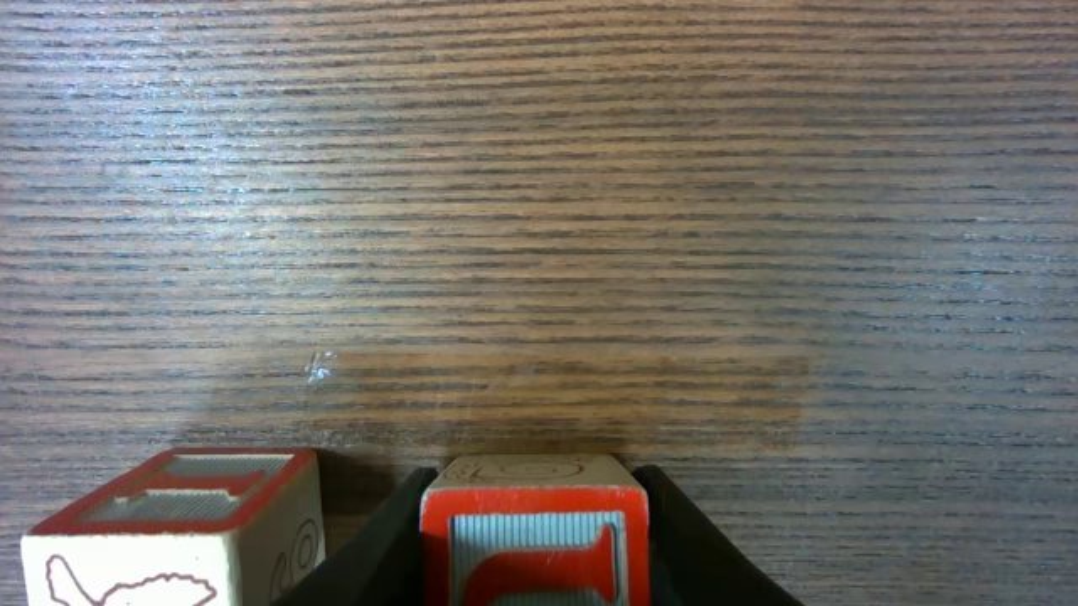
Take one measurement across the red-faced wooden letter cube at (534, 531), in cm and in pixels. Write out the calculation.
Actual span ≈ 3.0 cm
Edges: (420, 531), (649, 531)
Span in the image = 649 - 420 = 229 px
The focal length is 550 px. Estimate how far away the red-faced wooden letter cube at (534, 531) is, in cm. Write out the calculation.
Distance = focal length × actual span / span in the image = 550 × 3.0 / 229 = 7.2 cm
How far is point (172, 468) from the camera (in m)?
0.093
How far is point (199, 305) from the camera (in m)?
0.099
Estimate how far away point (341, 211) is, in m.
0.096
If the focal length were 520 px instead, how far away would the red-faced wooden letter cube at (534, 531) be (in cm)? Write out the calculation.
Distance = focal length × actual span / span in the image = 520 × 3.0 / 229 = 6.8 cm
